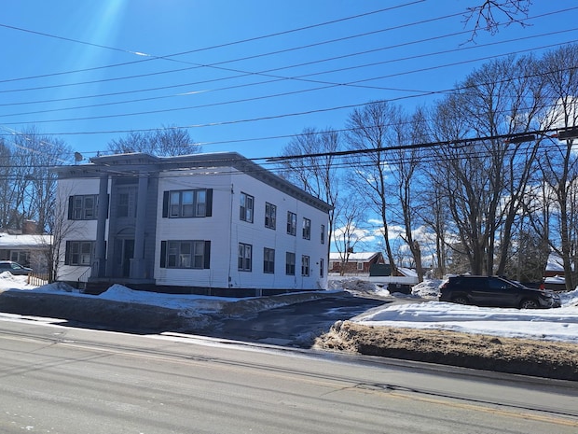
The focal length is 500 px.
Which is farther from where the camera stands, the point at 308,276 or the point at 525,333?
the point at 308,276

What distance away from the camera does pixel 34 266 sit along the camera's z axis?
1512 inches

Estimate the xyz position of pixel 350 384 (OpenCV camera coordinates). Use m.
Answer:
(1.07, 2.89, 8.72)

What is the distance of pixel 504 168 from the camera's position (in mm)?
42000

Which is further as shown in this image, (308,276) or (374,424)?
(308,276)

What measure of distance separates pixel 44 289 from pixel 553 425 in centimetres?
2621

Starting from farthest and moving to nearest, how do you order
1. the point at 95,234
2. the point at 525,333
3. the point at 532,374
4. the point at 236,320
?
the point at 95,234
the point at 236,320
the point at 525,333
the point at 532,374

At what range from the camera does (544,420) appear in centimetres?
663

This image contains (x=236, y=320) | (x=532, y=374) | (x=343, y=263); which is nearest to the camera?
(x=532, y=374)

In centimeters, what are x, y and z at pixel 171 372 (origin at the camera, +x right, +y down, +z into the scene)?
(-209, 275, 891)

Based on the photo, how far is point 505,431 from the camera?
5.93 m

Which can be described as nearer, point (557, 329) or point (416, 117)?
point (557, 329)

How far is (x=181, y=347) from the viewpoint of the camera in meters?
13.1

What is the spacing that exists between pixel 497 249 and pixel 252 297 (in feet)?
114

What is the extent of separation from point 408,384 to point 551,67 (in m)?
33.2

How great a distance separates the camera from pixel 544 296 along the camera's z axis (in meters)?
22.5

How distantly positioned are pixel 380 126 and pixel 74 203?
2873 cm

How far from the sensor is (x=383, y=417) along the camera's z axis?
20.8ft

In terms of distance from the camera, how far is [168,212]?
28.2 m

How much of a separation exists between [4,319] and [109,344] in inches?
329

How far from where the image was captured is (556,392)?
934 centimetres

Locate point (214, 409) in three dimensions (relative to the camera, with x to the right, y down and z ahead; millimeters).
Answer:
(-939, 2432, 6379)

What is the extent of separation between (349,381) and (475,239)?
125ft
